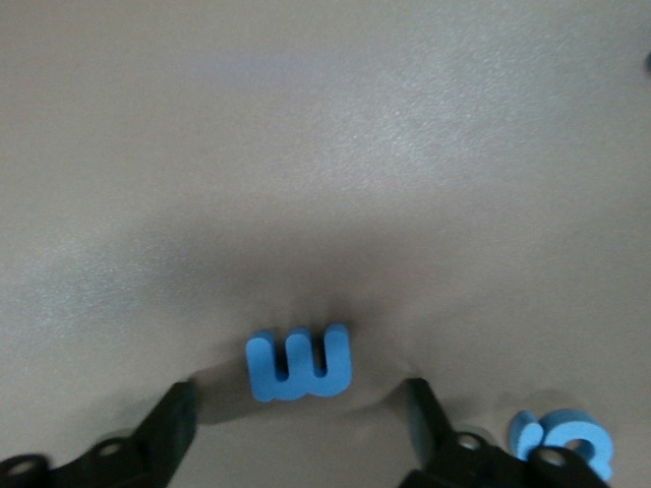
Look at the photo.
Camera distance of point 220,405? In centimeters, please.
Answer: ~14.8 centimeters.
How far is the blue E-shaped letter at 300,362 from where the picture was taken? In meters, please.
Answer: ~0.135 meters.
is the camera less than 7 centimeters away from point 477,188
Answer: No.
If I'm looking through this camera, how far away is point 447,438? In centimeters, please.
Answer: ~11.2 centimeters.
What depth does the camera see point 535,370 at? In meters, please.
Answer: ~0.142 meters.
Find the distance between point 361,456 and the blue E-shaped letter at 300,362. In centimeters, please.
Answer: ~4.8 centimeters.
